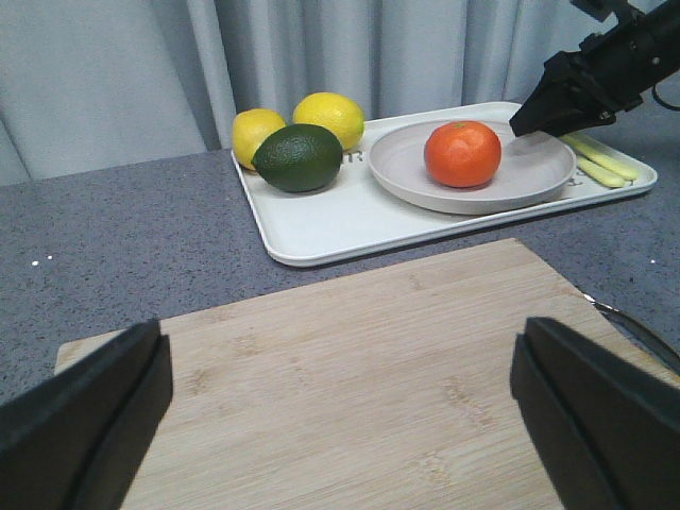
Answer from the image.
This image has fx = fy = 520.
which is deeper the spot at pixel (26, 266) or the spot at pixel (35, 354)
A) the spot at pixel (26, 266) B) the spot at pixel (35, 354)
A
Give me the range from the camera to the spot at pixel (626, 206).
A) 11.1cm B) 5.4cm C) 47.7cm D) 23.1cm
C
farther from camera: the spot at pixel (174, 170) than the spot at pixel (24, 252)?
A) Yes B) No
A
